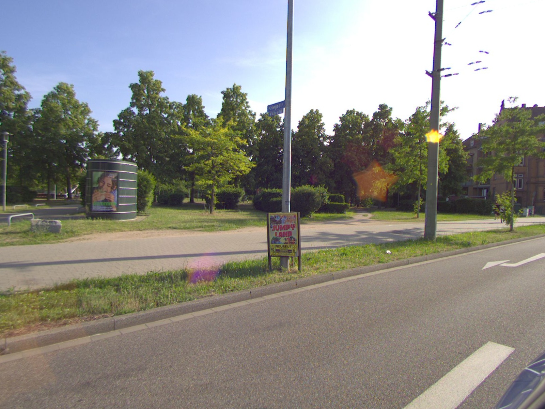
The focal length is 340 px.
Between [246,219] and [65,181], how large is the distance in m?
32.0

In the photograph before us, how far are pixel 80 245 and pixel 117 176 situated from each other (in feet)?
25.0

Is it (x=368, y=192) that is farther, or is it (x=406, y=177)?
(x=368, y=192)

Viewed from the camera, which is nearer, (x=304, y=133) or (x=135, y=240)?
(x=135, y=240)

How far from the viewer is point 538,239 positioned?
1569cm

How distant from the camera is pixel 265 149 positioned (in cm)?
3954

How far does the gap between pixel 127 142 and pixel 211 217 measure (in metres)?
18.4

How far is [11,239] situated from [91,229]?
265cm

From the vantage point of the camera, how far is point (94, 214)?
14.9 metres

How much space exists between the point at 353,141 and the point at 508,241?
27488 millimetres

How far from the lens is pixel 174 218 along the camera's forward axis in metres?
16.4

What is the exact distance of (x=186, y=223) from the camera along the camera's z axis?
549 inches

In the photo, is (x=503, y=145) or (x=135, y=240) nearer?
(x=135, y=240)

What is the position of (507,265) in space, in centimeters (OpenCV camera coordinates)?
(574, 144, 844)

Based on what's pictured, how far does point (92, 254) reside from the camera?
730cm

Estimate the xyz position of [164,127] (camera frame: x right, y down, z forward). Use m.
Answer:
(-12.14, -8.30, 37.59)

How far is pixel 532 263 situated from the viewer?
340 inches

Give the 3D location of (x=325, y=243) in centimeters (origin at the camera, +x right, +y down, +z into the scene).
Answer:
(165, 118, 1061)

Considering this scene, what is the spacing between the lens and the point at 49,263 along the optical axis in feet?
21.0

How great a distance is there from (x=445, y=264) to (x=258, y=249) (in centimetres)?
468

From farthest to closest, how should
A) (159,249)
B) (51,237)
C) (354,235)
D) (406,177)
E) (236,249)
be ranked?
(406,177) → (354,235) → (51,237) → (236,249) → (159,249)

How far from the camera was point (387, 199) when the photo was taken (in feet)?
169

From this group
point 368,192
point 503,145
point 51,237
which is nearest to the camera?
point 51,237
